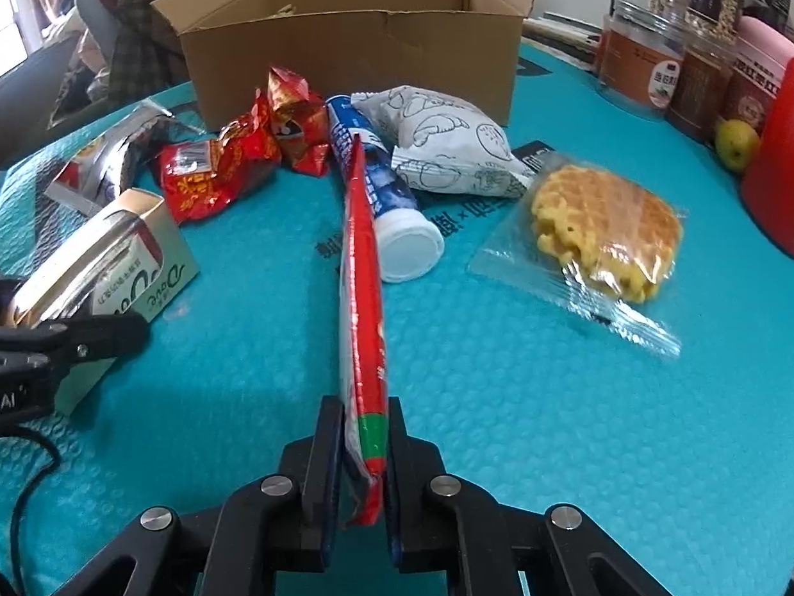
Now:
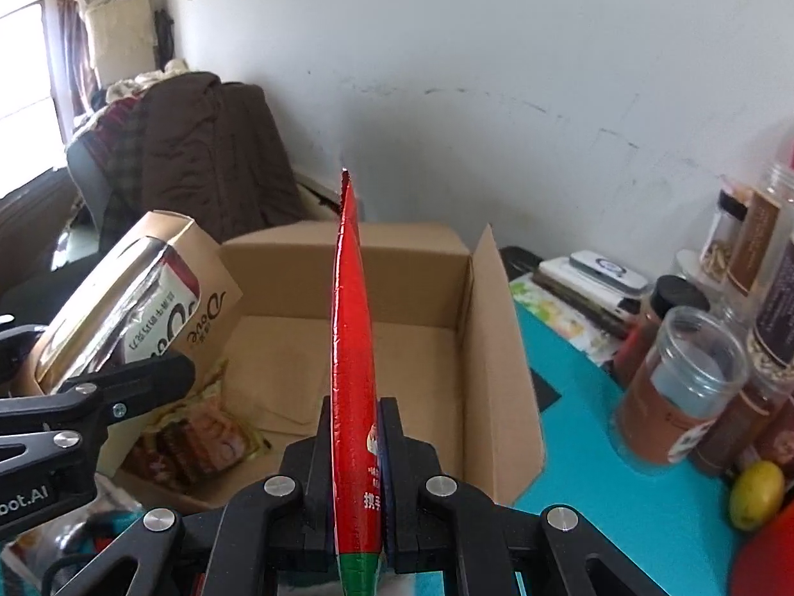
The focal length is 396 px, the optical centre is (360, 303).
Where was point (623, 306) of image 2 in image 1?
[592, 39]
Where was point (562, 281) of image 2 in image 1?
[542, 27]
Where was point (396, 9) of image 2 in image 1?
out of view
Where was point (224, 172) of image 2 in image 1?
hidden
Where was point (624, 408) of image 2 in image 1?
[604, 66]
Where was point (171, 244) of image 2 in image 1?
moved
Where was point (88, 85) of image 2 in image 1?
out of view
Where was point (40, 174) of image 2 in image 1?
[30, 56]
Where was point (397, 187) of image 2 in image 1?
hidden
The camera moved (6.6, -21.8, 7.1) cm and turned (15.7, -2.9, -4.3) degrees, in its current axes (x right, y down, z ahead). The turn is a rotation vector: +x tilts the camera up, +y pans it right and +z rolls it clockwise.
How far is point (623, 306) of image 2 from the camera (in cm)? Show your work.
Same point in image 1: (592, 39)
Lens distortion: too large to triangulate
Estimated depth ≈ 35.4 cm
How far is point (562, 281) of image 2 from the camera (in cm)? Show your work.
Same point in image 1: (542, 27)
Lens distortion: too large to triangulate
Estimated depth ≈ 41.1 cm
